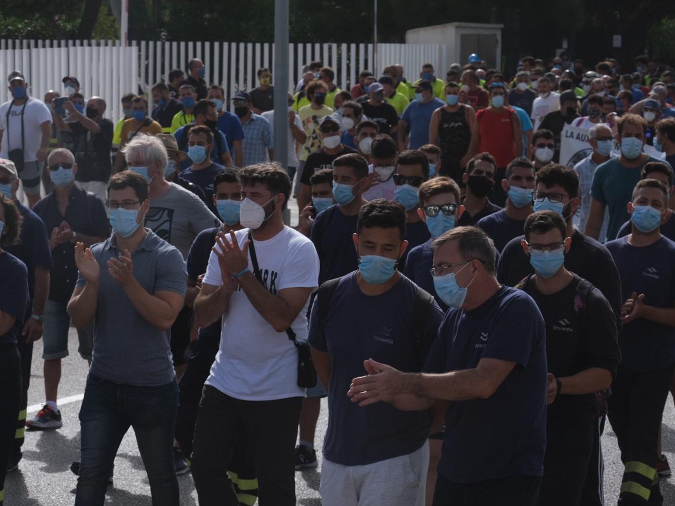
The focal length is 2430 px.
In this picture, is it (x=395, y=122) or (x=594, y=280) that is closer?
(x=594, y=280)

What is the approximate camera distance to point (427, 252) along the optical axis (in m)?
13.1

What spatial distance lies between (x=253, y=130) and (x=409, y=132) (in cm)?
312

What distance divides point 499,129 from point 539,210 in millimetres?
15957

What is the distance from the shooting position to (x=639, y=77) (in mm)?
55211

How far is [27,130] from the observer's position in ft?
103

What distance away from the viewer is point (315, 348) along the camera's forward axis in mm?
10368

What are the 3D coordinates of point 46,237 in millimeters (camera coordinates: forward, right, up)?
(14480, -1733, 89)

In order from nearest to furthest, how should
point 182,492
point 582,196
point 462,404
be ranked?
point 462,404 → point 182,492 → point 582,196

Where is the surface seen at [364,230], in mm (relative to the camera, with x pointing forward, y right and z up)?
(10062, 112, 92)

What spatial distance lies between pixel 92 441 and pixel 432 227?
354 cm

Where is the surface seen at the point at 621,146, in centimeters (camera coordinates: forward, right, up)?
(1903, 223, 84)

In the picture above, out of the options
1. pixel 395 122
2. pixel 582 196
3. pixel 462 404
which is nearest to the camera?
pixel 462 404

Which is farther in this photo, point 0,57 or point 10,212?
point 0,57

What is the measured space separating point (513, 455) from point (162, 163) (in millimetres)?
6138

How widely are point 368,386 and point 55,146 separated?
2425 centimetres

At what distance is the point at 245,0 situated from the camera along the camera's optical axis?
78.4 m

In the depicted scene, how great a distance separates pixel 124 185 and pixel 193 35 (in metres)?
64.0

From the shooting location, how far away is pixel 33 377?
19.7 meters

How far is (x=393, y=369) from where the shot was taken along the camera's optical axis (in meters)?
8.79

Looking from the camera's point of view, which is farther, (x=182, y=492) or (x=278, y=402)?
(x=182, y=492)

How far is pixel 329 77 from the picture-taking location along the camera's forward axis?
38.3 m

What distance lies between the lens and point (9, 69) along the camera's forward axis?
116 feet
